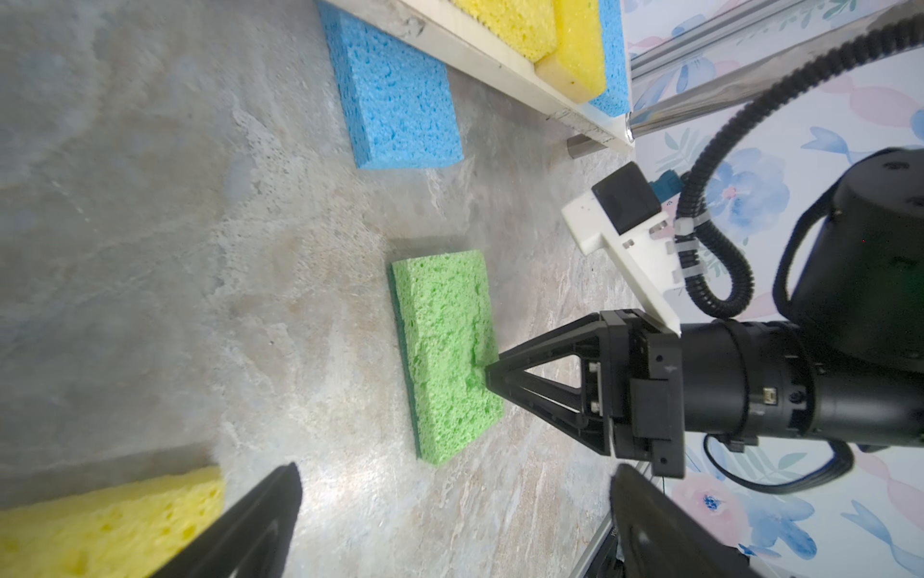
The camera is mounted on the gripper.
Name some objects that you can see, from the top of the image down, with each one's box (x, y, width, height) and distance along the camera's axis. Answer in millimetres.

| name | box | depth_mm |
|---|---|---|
| yellow sponge | [535, 0, 71, 103] | 200 |
| blue sponge | [590, 0, 41, 117] | 274 |
| blue sponge | [319, 2, 144, 167] | 182 |
| green sponge | [392, 251, 111, 214] | 197 |

